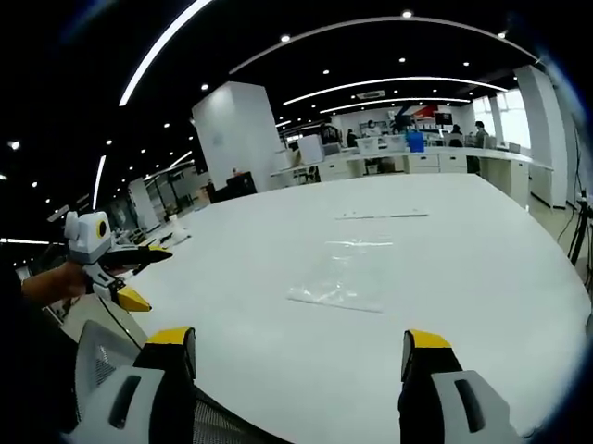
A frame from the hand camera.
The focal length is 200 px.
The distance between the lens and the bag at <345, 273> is 37.2 centimeters.
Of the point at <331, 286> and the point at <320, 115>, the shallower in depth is the point at <331, 286>.
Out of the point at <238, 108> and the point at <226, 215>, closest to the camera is the point at <226, 215>.
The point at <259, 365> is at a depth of 22.7 centimeters.
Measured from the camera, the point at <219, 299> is 39.0 centimeters away.
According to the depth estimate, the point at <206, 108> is 250.4 centimeters from the camera.
